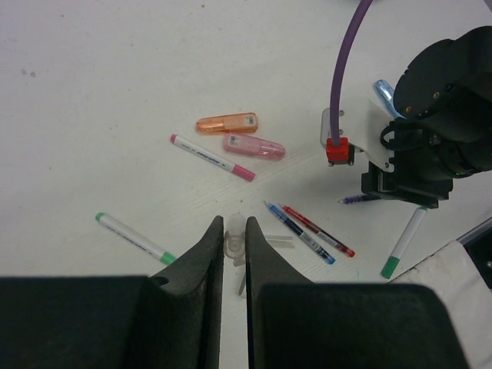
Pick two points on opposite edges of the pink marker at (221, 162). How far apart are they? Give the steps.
True size ≈ 12.2 cm
Edge pixels: (170, 137), (253, 178)
Size in pixels = √((253 − 170)² + (178 − 137)²) = 93 px
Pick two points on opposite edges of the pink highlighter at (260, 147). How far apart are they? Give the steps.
True size ≈ 8.5 cm
Edge pixels: (224, 140), (284, 152)
Size in pixels = √((284 − 224)² + (152 − 140)²) = 61 px
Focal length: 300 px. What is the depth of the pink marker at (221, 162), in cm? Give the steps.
Depth = focal length × true size ÷ size in pixels = 300 × 12.2 ÷ 93 = 39.4 cm
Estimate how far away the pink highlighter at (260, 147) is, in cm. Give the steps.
Depth = focal length × true size ÷ size in pixels = 300 × 8.5 ÷ 61 = 41.8 cm
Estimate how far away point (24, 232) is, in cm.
34.3
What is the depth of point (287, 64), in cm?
46.3
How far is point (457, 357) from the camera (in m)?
0.030
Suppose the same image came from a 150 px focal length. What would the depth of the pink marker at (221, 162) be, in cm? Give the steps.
Depth = focal length × true size ÷ size in pixels = 150 × 12.2 ÷ 93 = 19.7 cm
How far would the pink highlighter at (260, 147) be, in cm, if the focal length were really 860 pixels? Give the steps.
Depth = focal length × true size ÷ size in pixels = 860 × 8.5 ÷ 61 = 119.8 cm
